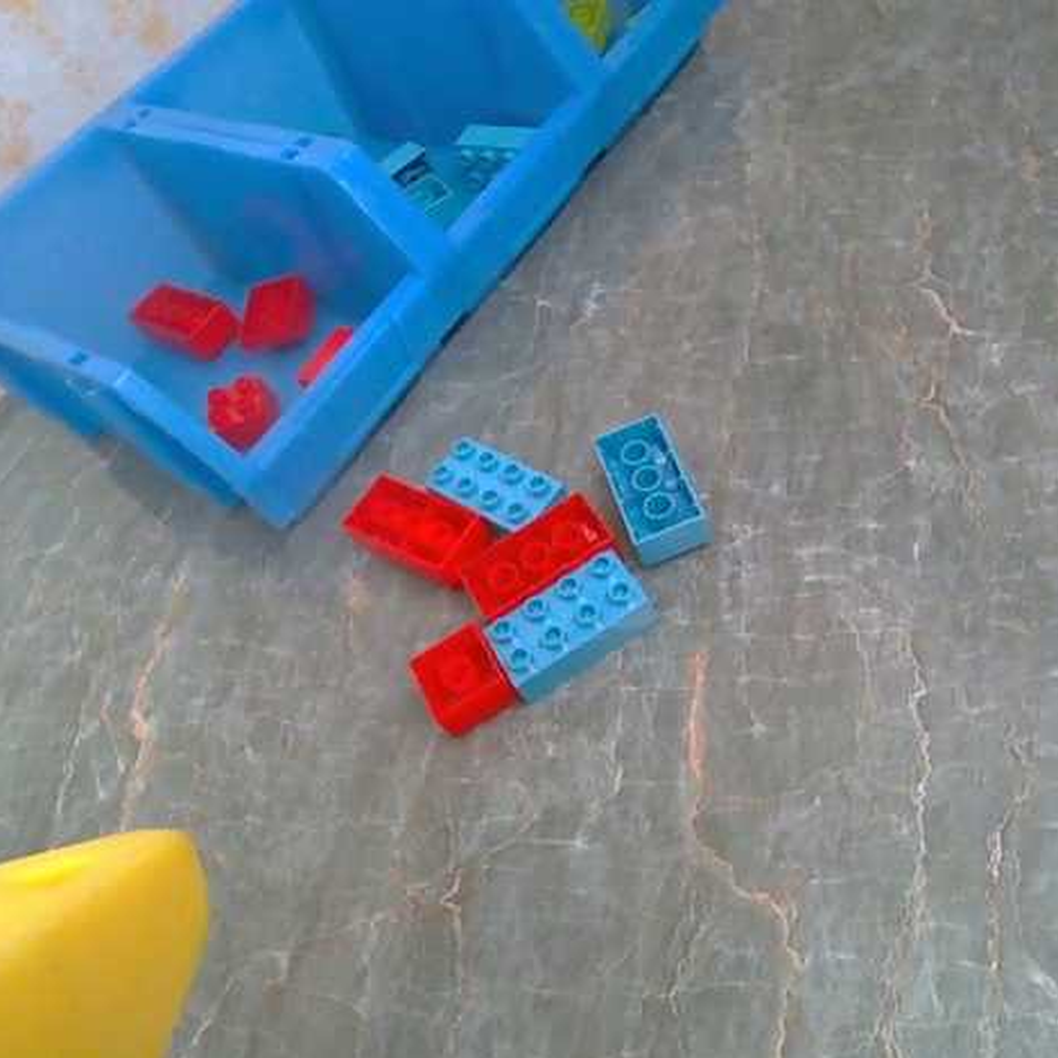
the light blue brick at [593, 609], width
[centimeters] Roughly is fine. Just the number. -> 4
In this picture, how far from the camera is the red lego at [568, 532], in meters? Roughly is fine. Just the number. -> 0.38
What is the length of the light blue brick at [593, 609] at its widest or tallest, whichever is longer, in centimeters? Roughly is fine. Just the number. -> 6
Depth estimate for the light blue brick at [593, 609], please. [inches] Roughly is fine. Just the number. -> 14
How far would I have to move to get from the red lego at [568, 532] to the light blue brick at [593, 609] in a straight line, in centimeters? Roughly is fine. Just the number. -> 4
